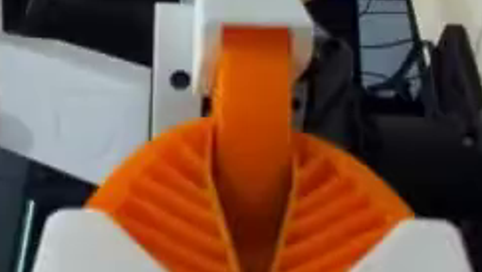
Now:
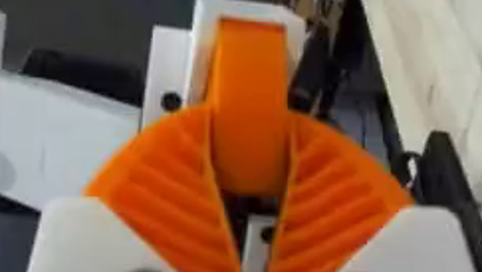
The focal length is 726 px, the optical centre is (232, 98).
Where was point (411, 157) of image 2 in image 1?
[426, 46]
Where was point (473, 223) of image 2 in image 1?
out of view
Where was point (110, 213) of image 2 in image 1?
on the gripper
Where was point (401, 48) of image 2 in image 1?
out of view
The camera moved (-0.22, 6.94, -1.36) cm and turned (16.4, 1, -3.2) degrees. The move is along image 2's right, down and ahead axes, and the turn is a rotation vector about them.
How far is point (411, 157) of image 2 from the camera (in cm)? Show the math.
In image 1: (426, 46)
Lens distortion: small
Corrected for the turn = (426, 46) rotated by (-16.4, -1, 3.2) degrees = (413, 267)
Parallax in y = 267 - 157 = 110 px
Pixels from centre = 267 - 98 = 169 px
Depth = (focal length × move down - pixels from centre × move ahead) / parallax = (726 × 6.94 - 169 × (-1.36)) / 110 = (5038.44 - (-229.84)) / 110 = 5268.28 / 110 = 47.9 cm
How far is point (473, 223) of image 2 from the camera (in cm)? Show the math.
In image 1: out of view, so can't triangulate
Depth by eye ≈ 39.0 cm
